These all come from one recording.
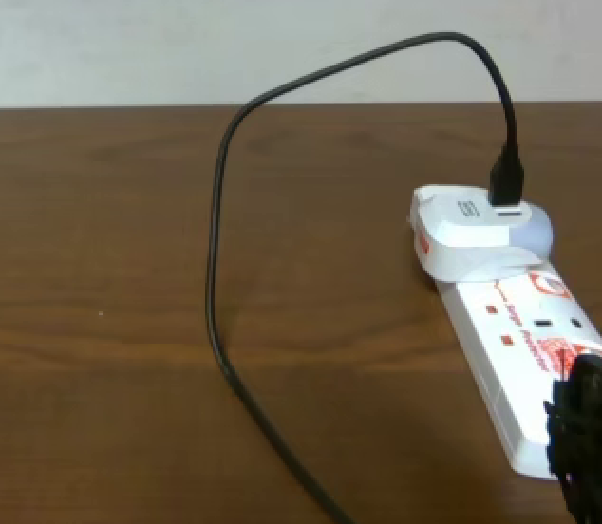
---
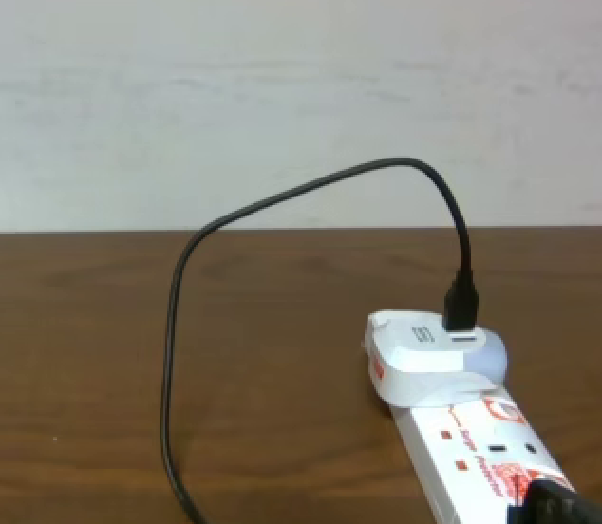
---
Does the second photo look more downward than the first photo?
no

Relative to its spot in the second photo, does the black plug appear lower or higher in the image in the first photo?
higher

